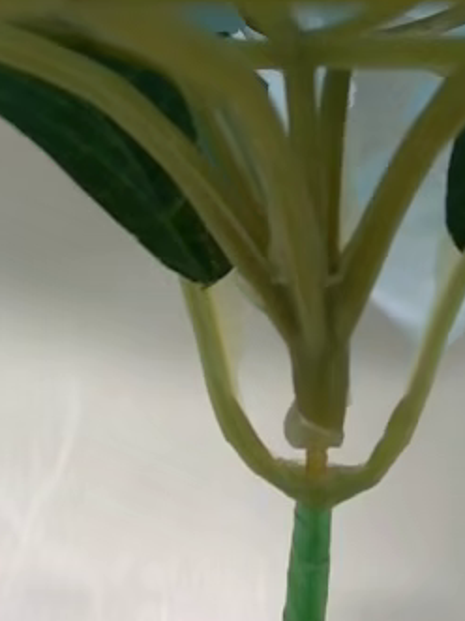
Question: How far does the spot at pixel column 102, row 460 sit from the spot at pixel column 149, row 546, in cm? Answer in a sentence.
Answer: It's about 2.2 centimeters.

Question: What's the depth to the spot at pixel column 113, row 393, in cm? Answer in a sentence.
Answer: It's 15.2 centimeters away.

Question: Find the depth of the spot at pixel column 374, row 447. I need it in cm. Answer in a sentence.
Answer: The depth is 14.6 centimeters.

Question: Let me check the distance from the spot at pixel column 374, row 447 to the spot at pixel column 152, row 477. I need it in cm. Tell me briefly.
Answer: Approximately 4.6 centimeters.

Question: Depth reading at the spot at pixel column 152, row 477, in cm? Tell me briefly.
Answer: 15.5 centimeters.

Question: Looking at this photo, what's the depth of the spot at pixel column 107, row 426, in cm? Answer in a sentence.
Answer: The depth is 15.4 centimeters.

Question: Compute the depth of the spot at pixel column 149, row 546 in camera coordinates. I need it in cm. Answer in a sentence.
Answer: The camera is 15.9 centimeters from the spot at pixel column 149, row 546.

